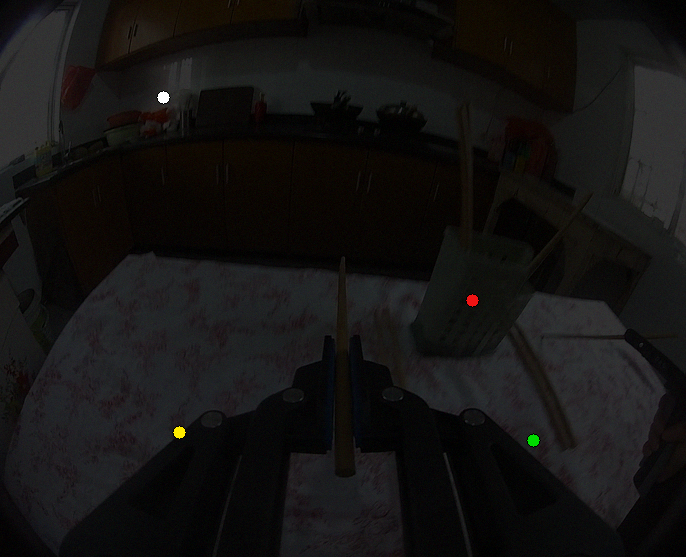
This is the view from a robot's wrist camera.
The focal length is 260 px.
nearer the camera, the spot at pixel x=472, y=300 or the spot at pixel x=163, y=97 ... the spot at pixel x=472, y=300
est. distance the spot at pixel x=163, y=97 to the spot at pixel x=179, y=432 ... 2.28 m
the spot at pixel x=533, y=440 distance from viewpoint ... 0.20 m
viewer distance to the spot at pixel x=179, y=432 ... 0.18 m
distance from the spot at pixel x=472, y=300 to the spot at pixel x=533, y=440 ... 0.19 m
